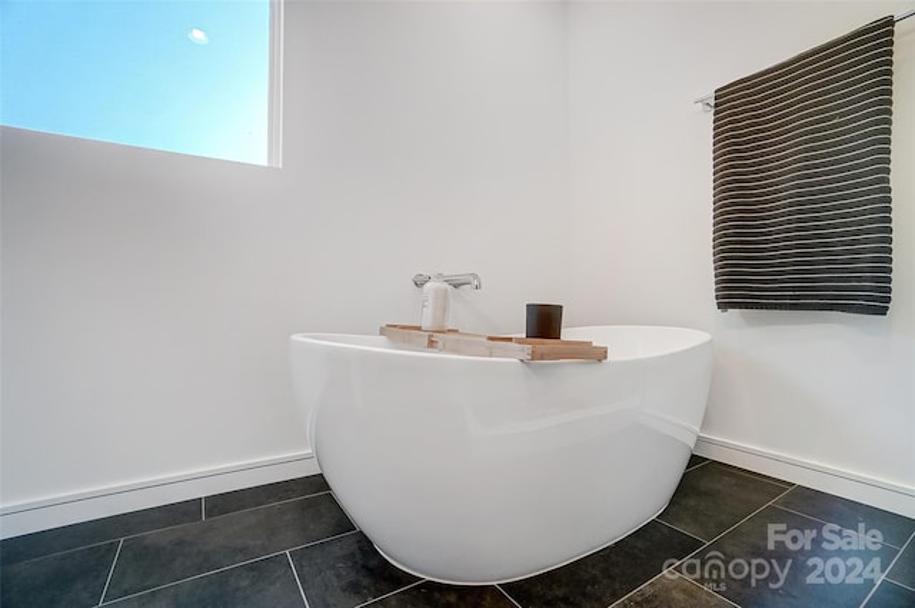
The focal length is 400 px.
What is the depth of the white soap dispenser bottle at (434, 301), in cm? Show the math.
Edge pixels: (434, 277), (431, 331)
True size: about 19.8 cm
Apparent size = sqrt((434 - 431)^2 + (331 - 277)^2) = 54 px
Depth = focal length * true size / apparent size = 400 * 19.8 / 54 = 146.7 cm
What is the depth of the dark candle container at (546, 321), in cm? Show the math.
Edge pixels: (525, 321), (562, 321)
True size: about 10.2 cm
Apparent size = 562 - 525 = 37 px
Depth = focal length * true size / apparent size = 400 * 10.2 / 37 = 110.3 cm
